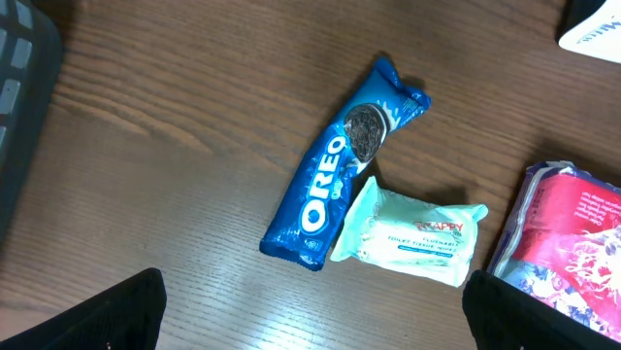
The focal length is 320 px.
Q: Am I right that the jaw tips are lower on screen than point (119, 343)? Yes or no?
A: no
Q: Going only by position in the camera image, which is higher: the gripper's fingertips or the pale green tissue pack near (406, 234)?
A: the pale green tissue pack near (406, 234)
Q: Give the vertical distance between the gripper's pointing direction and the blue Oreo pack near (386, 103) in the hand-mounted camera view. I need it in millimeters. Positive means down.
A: -11
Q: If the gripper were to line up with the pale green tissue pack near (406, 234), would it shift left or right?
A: right
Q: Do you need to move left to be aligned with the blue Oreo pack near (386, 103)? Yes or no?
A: no
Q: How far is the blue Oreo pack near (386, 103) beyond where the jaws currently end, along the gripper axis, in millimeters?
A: 191
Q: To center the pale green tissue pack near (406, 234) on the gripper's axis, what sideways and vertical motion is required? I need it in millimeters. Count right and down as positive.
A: 77, 86
